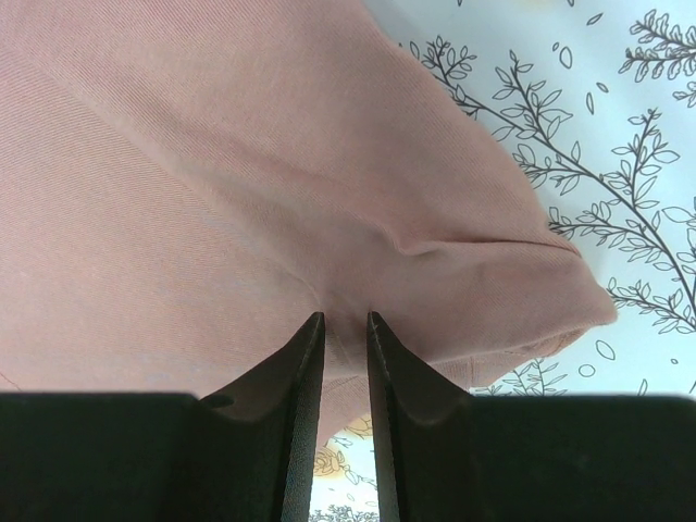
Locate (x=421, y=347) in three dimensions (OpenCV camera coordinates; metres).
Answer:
(0.026, 0.029, 0.152)

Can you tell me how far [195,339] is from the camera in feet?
0.581

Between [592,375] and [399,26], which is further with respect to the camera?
[592,375]

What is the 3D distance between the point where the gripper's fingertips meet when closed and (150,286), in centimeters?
7.9

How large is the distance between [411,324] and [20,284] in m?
0.164

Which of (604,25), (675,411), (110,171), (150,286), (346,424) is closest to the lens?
(675,411)

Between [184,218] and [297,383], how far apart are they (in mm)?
87

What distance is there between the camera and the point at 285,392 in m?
0.080

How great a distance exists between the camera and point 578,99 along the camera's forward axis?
11.4cm

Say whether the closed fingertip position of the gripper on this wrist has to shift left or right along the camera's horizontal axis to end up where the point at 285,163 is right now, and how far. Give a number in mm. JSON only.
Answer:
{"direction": "left", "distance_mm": 18}

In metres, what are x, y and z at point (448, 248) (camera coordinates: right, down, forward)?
(0.031, -0.005, 0.133)

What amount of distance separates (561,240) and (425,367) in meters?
0.067

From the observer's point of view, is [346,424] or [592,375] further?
[346,424]

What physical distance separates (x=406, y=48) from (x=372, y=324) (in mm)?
79

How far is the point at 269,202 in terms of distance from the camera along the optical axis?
136 mm

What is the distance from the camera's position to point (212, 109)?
0.123 meters

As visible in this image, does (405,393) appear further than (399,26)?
No

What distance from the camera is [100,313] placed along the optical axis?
0.592ft

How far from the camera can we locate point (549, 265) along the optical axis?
131 millimetres

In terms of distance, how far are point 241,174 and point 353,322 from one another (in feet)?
0.210

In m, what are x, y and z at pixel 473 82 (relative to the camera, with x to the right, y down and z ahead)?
(0.034, -0.050, 0.115)

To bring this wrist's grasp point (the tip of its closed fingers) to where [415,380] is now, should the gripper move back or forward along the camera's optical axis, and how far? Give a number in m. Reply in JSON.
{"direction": "back", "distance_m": 0.062}

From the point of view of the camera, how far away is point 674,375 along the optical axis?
156 mm

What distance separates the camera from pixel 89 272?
6.65 inches

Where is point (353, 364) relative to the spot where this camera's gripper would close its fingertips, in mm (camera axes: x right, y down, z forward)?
(4, 19, 14)

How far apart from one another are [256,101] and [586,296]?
0.378 feet

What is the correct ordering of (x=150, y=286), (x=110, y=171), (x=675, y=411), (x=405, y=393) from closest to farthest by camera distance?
(x=675, y=411) < (x=405, y=393) < (x=110, y=171) < (x=150, y=286)
